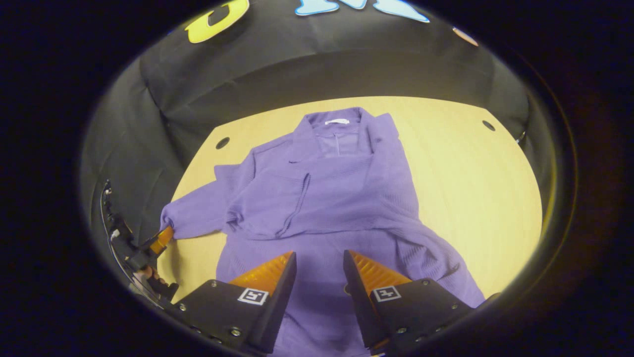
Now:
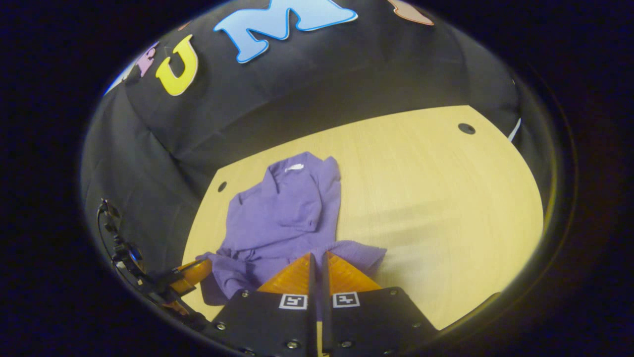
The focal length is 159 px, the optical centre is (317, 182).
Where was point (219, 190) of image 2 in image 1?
[217, 147]
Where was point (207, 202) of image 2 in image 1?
[199, 161]
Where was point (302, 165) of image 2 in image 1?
[347, 121]
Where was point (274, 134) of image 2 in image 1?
[304, 90]
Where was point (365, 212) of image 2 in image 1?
[430, 174]
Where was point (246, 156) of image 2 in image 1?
[257, 114]
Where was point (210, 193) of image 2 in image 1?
[203, 151]
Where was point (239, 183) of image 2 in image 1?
[250, 139]
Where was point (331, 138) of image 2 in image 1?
[371, 105]
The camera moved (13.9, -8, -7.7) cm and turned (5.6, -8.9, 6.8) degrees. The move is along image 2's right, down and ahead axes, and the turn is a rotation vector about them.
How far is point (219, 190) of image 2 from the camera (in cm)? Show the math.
Same point in image 1: (217, 147)
Lens distortion: too large to triangulate
Estimated depth ≈ 55.2 cm
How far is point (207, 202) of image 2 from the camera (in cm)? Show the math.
Same point in image 1: (199, 161)
Lens distortion: too large to triangulate
Estimated depth ≈ 53.9 cm
